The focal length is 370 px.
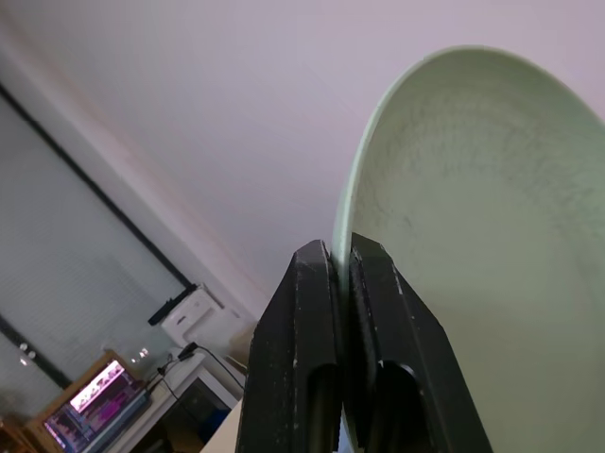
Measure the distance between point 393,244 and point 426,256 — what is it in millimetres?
17

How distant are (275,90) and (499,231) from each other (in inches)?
30.67

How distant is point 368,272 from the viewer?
2.89 inches

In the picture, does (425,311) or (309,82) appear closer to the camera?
(425,311)

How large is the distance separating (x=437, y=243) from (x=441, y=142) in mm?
39

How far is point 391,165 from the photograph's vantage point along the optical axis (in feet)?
0.41

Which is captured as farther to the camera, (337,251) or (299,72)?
(299,72)

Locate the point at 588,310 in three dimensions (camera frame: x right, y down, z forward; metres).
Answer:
(0.129, 0.037, 0.164)

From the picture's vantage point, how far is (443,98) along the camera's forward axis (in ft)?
0.45

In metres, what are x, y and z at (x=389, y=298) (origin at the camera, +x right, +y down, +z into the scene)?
(0.017, 0.013, 0.068)

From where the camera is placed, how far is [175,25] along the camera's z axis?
0.89 metres

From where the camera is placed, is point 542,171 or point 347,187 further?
point 542,171

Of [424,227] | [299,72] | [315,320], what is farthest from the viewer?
[299,72]

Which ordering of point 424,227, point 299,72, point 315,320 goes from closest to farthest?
point 315,320, point 424,227, point 299,72

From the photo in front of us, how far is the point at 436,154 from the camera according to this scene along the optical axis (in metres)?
0.14

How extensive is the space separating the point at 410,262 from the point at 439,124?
0.06 m

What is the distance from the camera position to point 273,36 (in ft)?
2.58

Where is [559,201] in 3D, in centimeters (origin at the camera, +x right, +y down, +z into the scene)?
(12.4, -1.2, 17.5)

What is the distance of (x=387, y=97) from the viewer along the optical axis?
0.11 meters

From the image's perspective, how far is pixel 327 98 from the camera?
804mm

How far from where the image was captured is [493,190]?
0.16 m

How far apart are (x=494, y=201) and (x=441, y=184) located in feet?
0.11
